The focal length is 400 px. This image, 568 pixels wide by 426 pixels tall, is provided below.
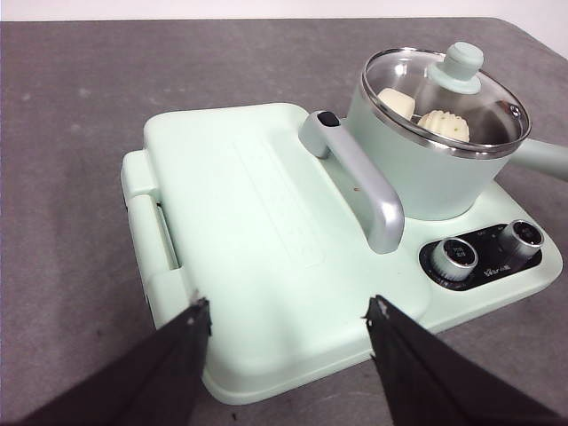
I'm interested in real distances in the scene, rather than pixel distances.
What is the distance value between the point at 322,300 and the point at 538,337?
0.843 ft

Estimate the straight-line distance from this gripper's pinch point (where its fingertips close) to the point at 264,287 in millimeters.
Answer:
142

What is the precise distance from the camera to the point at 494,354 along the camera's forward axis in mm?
366

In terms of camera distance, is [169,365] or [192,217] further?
[192,217]

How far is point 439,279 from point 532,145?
17.5 centimetres

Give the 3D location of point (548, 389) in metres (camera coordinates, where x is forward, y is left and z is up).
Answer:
(0.352, -0.225, -0.154)

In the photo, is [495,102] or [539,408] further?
[495,102]

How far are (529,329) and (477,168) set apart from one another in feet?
0.578

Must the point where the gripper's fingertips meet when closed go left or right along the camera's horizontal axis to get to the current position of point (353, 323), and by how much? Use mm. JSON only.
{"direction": "right", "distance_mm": 39}

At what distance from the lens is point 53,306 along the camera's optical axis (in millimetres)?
323

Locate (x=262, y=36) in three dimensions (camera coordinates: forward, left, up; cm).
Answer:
(70.0, 4.9, 30.6)

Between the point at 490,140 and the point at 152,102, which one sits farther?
the point at 152,102

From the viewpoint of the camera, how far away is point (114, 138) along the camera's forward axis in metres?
0.464

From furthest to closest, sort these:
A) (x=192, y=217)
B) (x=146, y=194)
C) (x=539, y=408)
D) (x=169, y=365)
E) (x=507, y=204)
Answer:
(x=507, y=204) > (x=146, y=194) > (x=192, y=217) > (x=169, y=365) > (x=539, y=408)

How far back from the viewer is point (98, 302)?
1.089 ft

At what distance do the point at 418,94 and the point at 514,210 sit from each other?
156 millimetres

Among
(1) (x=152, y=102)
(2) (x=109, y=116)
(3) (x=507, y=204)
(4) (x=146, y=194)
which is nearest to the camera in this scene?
(4) (x=146, y=194)

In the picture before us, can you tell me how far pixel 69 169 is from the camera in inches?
16.56

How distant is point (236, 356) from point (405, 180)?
0.212 meters

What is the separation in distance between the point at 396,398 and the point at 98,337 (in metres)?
0.281

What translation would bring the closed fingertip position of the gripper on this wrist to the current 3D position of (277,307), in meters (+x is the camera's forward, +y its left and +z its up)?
(0.131, 0.009, -0.030)

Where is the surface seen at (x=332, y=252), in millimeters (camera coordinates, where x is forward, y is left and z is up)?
(291, -30, -28)

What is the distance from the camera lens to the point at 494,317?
1.290 feet

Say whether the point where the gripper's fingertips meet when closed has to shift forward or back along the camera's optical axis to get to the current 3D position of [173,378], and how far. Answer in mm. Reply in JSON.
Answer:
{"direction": "back", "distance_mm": 31}

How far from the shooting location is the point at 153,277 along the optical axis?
27.1 cm

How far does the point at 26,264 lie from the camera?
0.342 m

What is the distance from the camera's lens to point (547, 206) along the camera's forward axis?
0.529m
